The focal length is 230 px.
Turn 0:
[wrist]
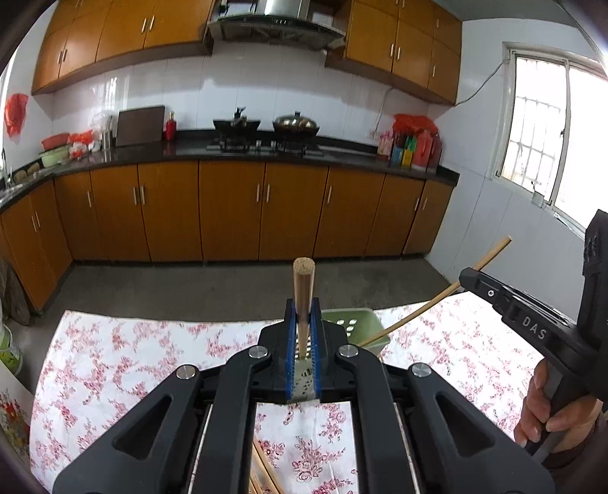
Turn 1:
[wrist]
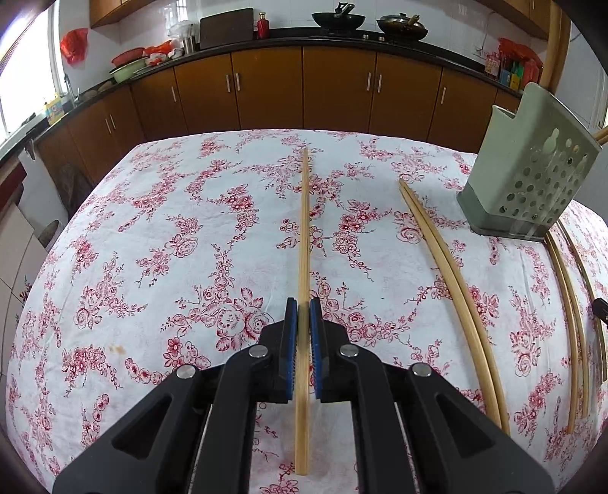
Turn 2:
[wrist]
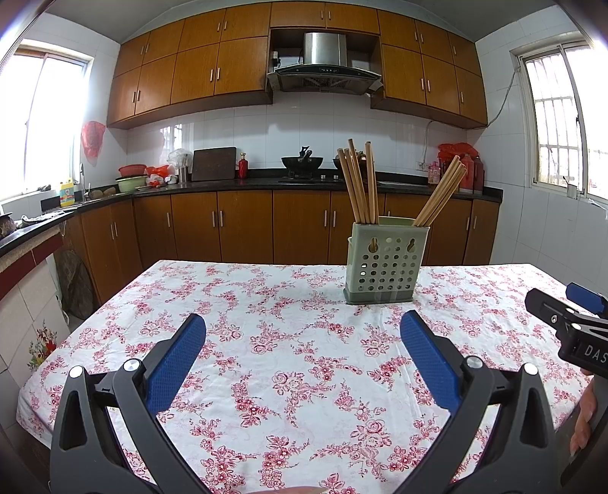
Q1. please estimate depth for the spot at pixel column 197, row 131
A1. 177.9 centimetres.

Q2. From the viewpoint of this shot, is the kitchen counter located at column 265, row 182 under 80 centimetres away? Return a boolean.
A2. False

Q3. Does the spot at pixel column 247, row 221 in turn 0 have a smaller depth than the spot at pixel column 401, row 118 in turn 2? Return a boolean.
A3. True

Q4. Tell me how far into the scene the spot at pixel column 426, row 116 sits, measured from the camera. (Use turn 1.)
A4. 102.3 centimetres.

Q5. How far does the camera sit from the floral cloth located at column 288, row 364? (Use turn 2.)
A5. 24.8 centimetres.

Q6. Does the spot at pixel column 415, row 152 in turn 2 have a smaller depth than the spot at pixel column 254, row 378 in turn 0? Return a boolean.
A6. False

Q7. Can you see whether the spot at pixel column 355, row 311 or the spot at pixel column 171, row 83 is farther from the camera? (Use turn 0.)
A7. The spot at pixel column 171, row 83.

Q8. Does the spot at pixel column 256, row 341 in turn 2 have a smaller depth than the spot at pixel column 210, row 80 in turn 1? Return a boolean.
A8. True

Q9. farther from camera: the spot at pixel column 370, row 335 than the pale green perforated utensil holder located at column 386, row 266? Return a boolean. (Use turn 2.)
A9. False

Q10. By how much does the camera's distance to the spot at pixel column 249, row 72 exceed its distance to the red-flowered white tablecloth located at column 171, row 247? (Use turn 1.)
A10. 78.4 centimetres.

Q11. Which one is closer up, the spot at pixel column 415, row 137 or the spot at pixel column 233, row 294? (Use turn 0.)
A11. The spot at pixel column 233, row 294.

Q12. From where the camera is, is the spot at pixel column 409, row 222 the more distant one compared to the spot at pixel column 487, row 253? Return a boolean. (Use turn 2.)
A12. False

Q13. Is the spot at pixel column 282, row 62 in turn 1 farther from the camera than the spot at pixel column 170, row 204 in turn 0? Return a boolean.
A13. False

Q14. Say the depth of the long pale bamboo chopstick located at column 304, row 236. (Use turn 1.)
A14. 15.4 centimetres.

